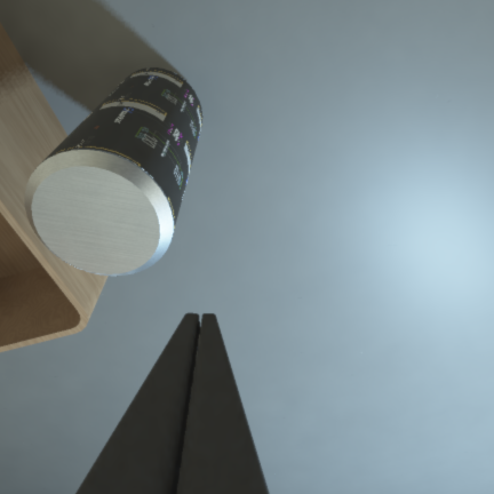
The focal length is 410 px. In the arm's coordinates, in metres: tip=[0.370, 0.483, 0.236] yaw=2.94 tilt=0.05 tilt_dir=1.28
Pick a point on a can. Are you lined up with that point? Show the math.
Can: pixel (119, 176)
Spot straight below the gripper: (227, 116)
Offset right in the image ≈ -0.031 m
Offset up in the image ≈ 0.020 m (measured in the arm's xy plane; from this camera angle, the point appears below the landing spot)
Image right, in the arm's axes = (cos(yaw), sin(yaw)) = (cos(2.94), sin(2.94)) = (-0.980, 0.200)
Image up, in the arm's axes = (-sin(yaw), cos(yaw)) = (-0.200, -0.980)
Move = offset right · image right + offset up · image up = -0.031 · (-0.980, 0.200) + 0.020 · (-0.200, -0.980) = (0.026, -0.026) m
Goal = tip + move = (0.370, 0.483) + (0.026, -0.026) = (0.396, 0.457) m
Distance to move = √(0.026² + (-0.026)²) = 0.037 m
Lined up (within 0.02 m)? 0.037 ≥ 0.02, so no
